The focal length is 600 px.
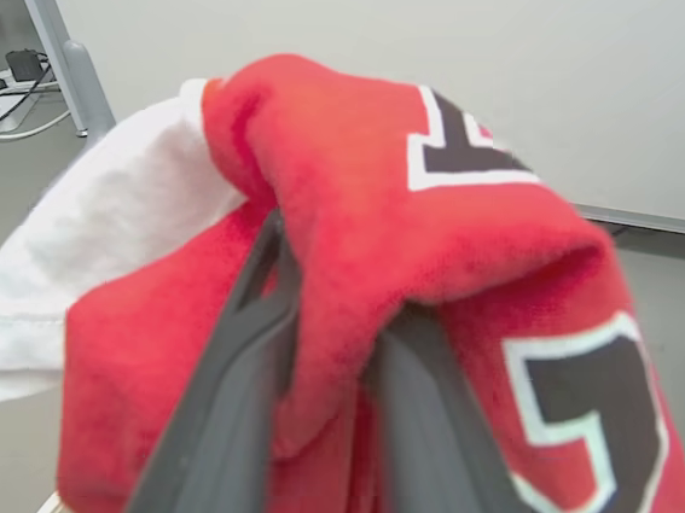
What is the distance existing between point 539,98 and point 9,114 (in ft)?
3.366

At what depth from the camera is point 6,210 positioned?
3.079 feet

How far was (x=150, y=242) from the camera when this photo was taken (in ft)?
0.353

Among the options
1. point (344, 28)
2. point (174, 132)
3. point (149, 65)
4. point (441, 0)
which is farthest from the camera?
point (149, 65)

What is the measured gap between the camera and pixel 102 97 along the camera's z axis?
87.2 cm

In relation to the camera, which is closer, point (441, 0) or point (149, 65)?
point (441, 0)

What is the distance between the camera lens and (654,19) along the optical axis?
0.538m

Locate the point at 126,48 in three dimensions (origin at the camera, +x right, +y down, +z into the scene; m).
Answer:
(-0.302, -0.290, 0.790)

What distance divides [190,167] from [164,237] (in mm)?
17

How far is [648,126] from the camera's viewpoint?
0.618 m

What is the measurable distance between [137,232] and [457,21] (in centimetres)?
57.7

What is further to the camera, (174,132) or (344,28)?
(344,28)

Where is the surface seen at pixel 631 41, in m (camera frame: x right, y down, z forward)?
(0.284, -0.211, 0.560)

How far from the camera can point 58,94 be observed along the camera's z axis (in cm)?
121.7

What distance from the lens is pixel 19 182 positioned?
39.00 inches

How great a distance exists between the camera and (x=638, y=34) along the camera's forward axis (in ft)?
1.813

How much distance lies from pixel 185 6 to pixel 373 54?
0.818ft

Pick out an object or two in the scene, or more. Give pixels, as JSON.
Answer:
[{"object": "jersey", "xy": [410, 210]}]
